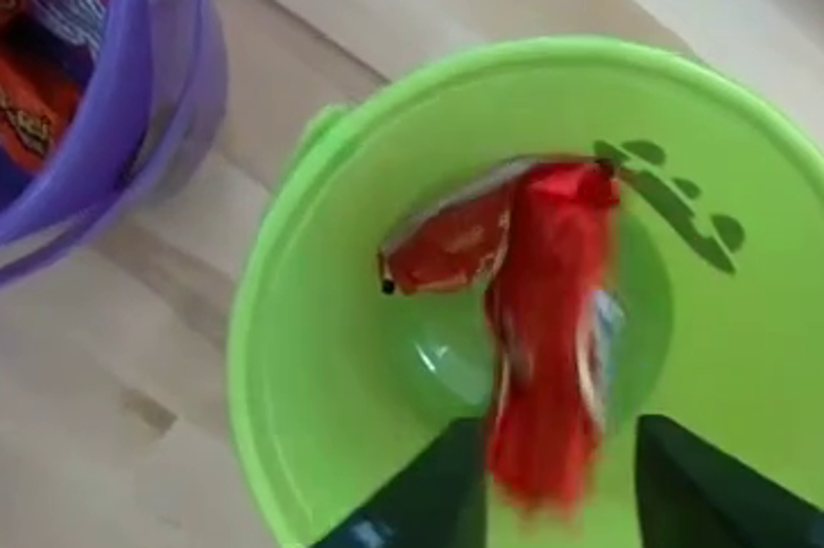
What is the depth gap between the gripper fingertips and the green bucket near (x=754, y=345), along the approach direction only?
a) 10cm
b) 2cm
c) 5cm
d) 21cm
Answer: a)
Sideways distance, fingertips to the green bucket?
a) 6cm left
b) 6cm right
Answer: b)
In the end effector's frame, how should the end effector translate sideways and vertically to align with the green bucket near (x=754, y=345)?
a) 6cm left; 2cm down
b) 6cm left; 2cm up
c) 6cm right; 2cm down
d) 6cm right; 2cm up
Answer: c)
